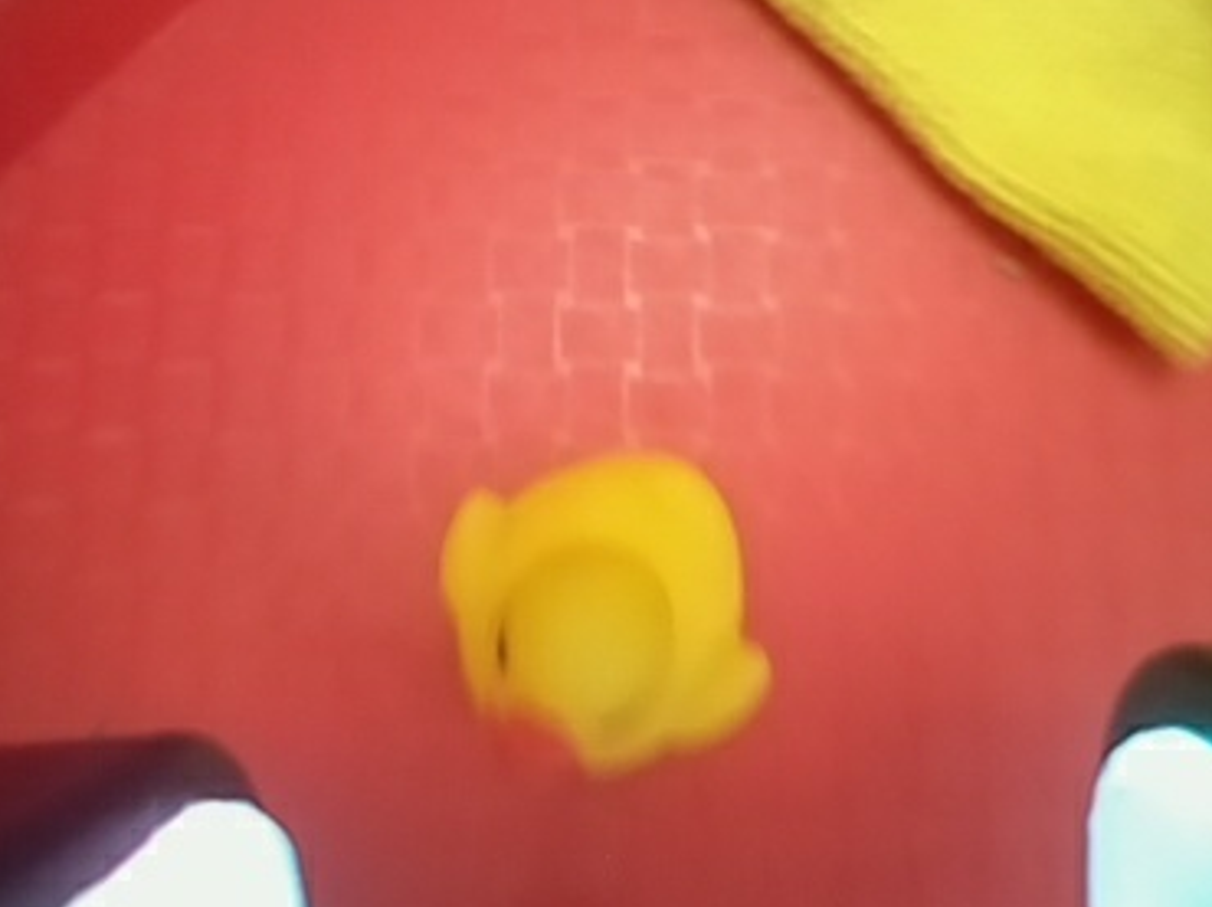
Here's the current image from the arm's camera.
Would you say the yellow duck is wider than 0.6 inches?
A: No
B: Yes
B
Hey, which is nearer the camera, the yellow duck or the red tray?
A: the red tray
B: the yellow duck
B
